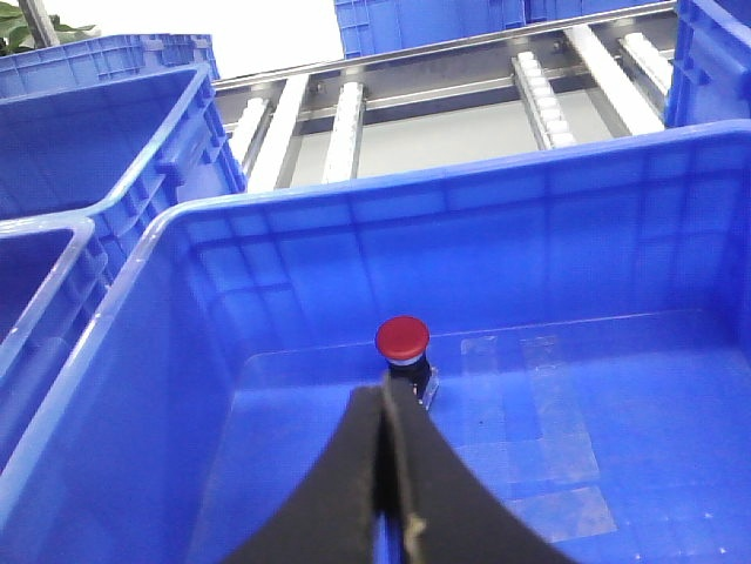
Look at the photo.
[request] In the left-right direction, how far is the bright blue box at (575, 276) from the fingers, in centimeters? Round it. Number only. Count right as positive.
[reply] +15
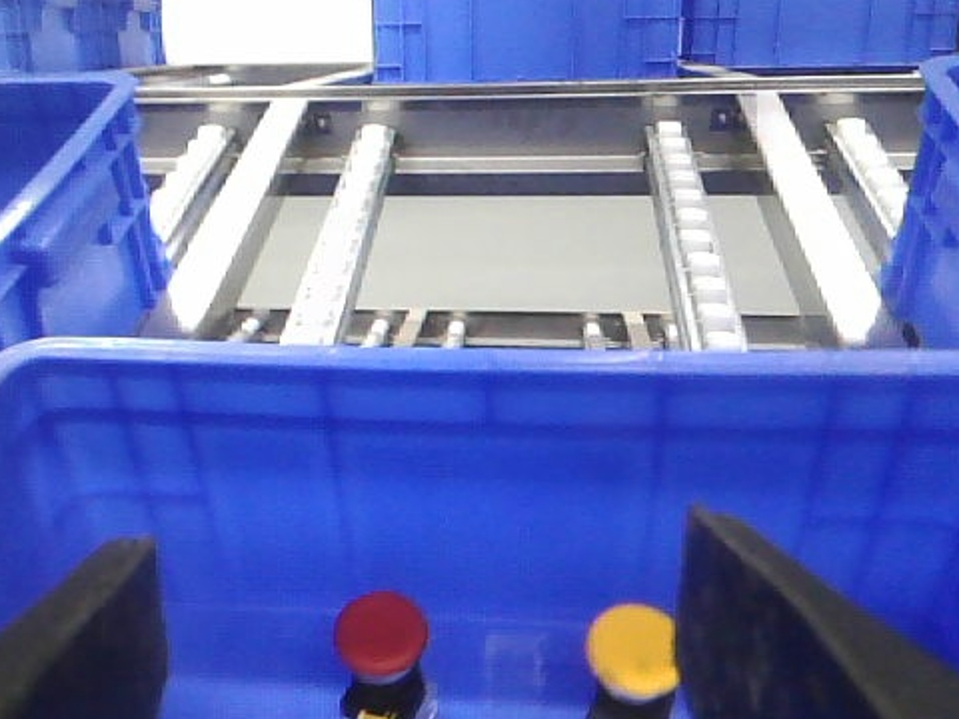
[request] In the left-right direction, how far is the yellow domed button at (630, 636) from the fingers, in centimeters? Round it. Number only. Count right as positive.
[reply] +9
